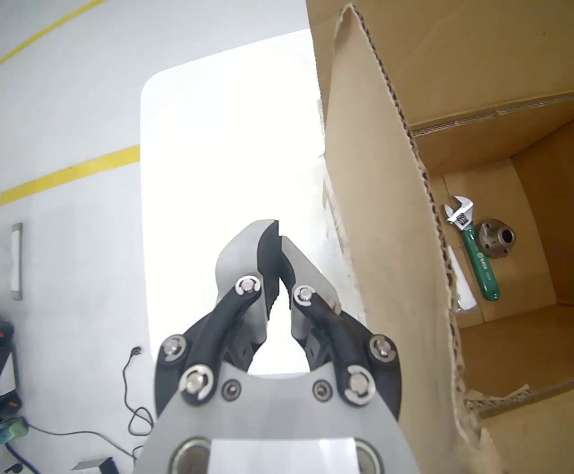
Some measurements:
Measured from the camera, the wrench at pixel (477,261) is 28.5 cm away.
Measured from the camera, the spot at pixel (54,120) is 130.1 cm away.
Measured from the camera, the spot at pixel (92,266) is 113.2 cm away.
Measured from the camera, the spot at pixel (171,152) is 39.6 cm away.
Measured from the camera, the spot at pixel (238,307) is 8.2 cm away.
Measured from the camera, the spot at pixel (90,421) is 101.9 cm away.
